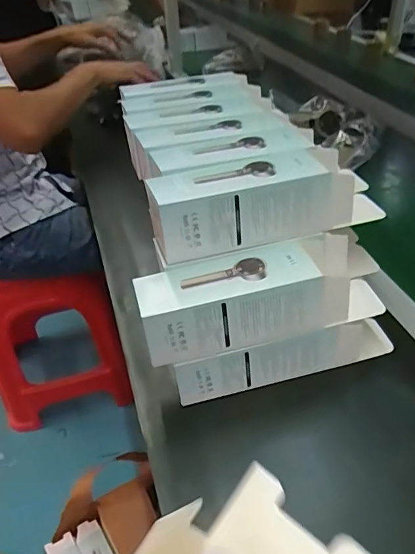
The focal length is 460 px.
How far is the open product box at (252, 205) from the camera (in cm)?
43.8
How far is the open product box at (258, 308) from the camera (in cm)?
42.8
